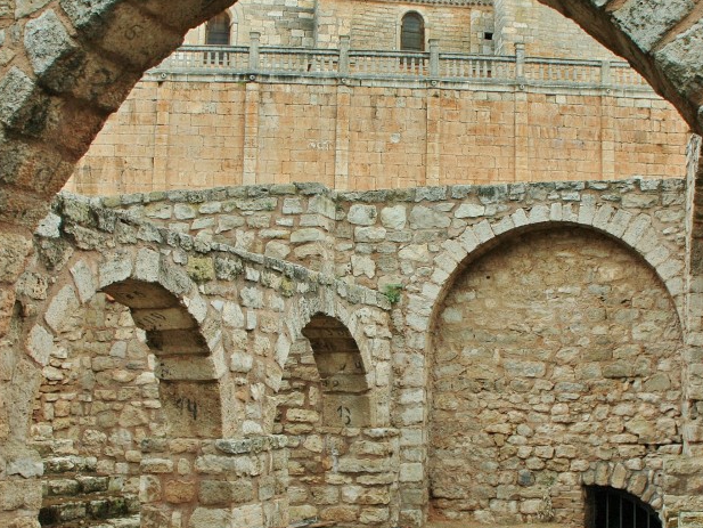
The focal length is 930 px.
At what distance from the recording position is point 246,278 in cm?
709

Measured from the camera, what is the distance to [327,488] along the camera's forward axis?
9.21 meters

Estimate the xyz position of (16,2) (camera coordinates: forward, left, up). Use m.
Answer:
(3.78, 1.32, 1.03)

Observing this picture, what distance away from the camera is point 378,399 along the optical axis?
9.35 meters

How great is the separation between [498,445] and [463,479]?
0.53 m

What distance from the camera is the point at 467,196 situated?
9778 mm

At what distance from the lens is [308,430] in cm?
946

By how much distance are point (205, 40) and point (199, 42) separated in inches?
27.0

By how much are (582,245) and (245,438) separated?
4515mm

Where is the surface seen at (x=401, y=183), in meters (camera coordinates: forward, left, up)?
(22.50, -1.21, 1.94)

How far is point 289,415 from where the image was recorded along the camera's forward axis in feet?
31.3

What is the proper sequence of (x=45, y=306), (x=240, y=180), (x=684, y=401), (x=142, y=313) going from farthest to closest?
(x=240, y=180) > (x=684, y=401) > (x=142, y=313) > (x=45, y=306)

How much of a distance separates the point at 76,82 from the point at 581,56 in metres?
24.6

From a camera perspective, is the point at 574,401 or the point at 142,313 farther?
the point at 574,401

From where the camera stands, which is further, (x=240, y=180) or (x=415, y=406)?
(x=240, y=180)

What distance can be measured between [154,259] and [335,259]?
157 inches

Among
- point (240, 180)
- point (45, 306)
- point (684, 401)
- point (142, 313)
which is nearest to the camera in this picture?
point (45, 306)

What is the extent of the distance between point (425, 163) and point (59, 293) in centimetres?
1801

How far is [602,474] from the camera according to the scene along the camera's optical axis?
9399 mm

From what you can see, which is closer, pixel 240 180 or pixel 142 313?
pixel 142 313

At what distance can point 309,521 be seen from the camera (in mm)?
9114

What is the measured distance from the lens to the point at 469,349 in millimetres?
9963

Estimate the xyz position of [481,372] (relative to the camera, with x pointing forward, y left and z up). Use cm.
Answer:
(992, -139, -116)
